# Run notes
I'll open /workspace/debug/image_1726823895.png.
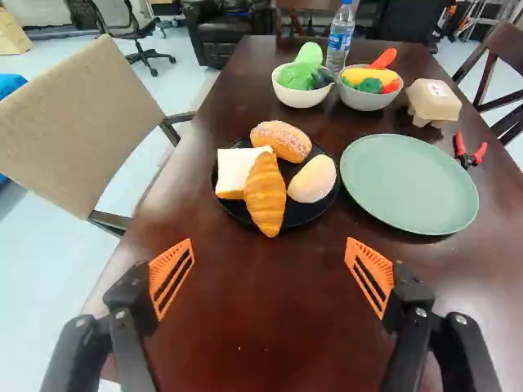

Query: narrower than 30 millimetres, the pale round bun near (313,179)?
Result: No
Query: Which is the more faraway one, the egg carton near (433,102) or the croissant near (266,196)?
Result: The egg carton
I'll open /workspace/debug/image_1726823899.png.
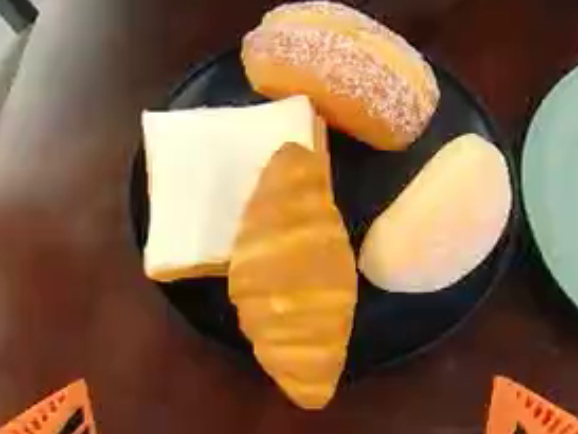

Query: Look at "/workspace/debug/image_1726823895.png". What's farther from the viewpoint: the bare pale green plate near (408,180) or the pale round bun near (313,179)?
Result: The bare pale green plate
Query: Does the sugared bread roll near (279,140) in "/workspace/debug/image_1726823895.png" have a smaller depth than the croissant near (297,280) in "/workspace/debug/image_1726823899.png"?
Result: No
